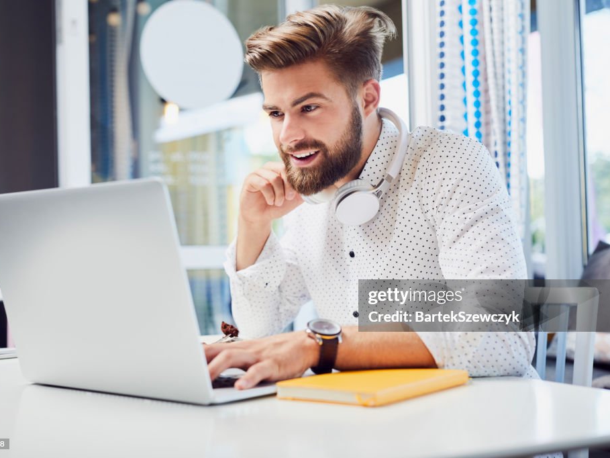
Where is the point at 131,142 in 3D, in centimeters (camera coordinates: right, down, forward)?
(-88, -44, 340)

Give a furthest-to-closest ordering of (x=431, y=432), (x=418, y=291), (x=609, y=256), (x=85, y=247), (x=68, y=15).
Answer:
(x=68, y=15) > (x=609, y=256) > (x=418, y=291) > (x=85, y=247) > (x=431, y=432)

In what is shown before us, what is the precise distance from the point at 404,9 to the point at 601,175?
101 centimetres

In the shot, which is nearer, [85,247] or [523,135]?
[85,247]

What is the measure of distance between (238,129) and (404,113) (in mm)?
1094

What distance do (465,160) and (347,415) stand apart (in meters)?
0.72

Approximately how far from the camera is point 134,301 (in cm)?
79

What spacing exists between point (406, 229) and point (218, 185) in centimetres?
218

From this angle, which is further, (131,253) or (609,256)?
(609,256)

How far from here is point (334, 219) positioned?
5.18 ft

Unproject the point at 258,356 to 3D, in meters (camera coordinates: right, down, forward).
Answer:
(-0.06, 0.17, 0.91)

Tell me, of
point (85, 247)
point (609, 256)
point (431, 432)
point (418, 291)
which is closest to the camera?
point (431, 432)

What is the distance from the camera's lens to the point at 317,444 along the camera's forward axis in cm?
64

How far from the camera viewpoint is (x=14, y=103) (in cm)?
361

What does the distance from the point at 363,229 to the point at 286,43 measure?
425mm

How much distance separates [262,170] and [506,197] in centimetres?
53

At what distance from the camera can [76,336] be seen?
2.91ft

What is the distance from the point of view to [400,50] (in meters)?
2.67

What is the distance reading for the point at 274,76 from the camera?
4.68 ft

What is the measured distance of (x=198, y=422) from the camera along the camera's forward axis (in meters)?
0.73

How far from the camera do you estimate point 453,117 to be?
2.47 metres

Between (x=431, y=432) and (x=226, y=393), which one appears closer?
(x=431, y=432)

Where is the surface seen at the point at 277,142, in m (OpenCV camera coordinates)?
(-0.06, -0.19, 1.46)
